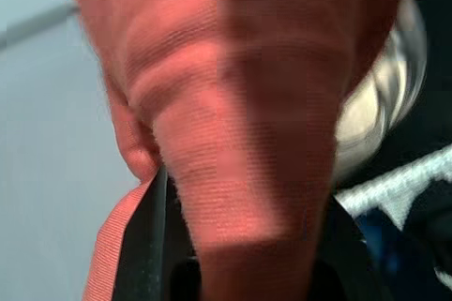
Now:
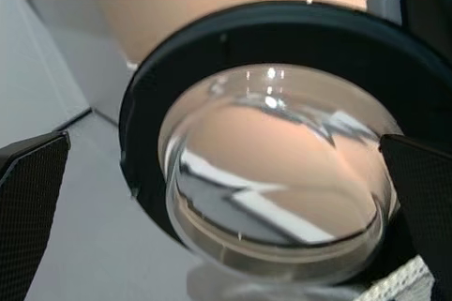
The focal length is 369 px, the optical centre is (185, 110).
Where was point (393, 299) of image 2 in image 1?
[380, 206]
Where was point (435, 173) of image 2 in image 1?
on the gripper
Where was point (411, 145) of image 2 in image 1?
on the gripper
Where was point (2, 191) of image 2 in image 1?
on the gripper
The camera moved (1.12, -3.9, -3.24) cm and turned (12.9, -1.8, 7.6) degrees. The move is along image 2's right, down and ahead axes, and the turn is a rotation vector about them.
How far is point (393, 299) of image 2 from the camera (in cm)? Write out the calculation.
Same point in image 1: (380, 206)
Lens distortion: small
Corrected for the turn = (380, 206) rotated by (-12.9, 1.8, -7.6) degrees = (430, 273)
Shift in x = 430 − 393 = 37 px
Pixels from centre = 430 − 185 = 245 px
Depth = (focal length × move right − pixels from centre × move ahead) ÷ shift = (369 × 1.12 − 245 × (-3.24)) ÷ 37 = (413.28 − (-793.8)) ÷ 37 = 1207.08 ÷ 37 = 32.6 cm
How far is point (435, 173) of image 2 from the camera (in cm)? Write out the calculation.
Same point in image 1: it moves with the camera, so can't triangulate
Depth by eye ≈ 8.7 cm
